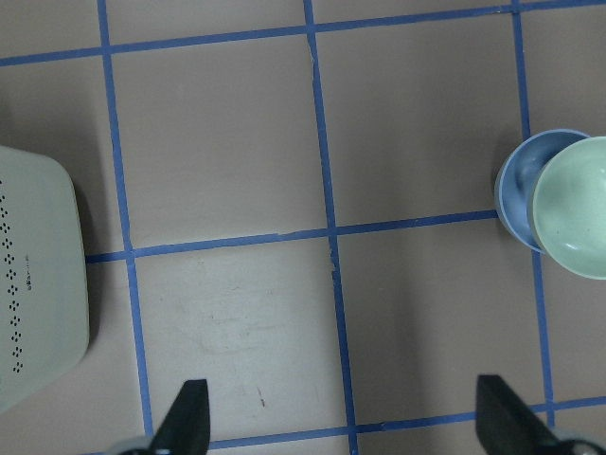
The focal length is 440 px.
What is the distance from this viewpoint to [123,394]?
0.52m

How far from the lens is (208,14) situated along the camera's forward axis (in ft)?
1.68

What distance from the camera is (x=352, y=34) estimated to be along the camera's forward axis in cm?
51.4

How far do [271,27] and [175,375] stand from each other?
1.396 ft

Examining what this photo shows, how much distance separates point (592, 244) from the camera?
1.546 ft

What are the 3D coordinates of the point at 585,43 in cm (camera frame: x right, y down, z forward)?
(33.2, -22.0, 51.7)

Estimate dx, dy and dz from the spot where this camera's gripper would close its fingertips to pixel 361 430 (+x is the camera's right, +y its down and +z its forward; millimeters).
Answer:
(54, 184, 365)

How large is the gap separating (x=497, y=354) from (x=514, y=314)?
0.05 meters

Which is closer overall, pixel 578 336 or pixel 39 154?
pixel 39 154

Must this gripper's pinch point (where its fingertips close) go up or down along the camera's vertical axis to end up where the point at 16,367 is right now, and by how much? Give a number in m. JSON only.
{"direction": "down", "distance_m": 0.059}

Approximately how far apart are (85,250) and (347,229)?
30.8 centimetres

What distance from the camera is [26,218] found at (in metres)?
0.40

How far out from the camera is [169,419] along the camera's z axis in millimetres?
119

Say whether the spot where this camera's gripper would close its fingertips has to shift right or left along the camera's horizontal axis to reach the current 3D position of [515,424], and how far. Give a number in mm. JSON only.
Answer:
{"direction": "right", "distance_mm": 44}

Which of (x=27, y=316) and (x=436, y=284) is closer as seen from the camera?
(x=27, y=316)

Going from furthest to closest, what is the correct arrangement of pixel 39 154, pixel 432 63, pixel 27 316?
pixel 432 63
pixel 39 154
pixel 27 316

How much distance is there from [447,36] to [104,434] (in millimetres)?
621

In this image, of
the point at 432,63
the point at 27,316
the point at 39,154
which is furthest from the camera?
the point at 432,63

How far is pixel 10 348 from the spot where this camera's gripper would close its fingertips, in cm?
33.0

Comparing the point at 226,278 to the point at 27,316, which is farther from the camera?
the point at 226,278

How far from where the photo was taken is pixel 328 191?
51.8 centimetres

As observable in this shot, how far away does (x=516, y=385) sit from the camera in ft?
1.73

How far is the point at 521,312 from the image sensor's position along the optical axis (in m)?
0.53

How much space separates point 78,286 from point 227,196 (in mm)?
190

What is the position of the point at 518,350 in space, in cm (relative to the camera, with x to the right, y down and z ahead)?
(25.5, 14.5, 52.5)

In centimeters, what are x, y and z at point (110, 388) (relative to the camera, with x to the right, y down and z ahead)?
(-23.2, 18.8, 52.1)

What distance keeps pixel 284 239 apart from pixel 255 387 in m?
0.18
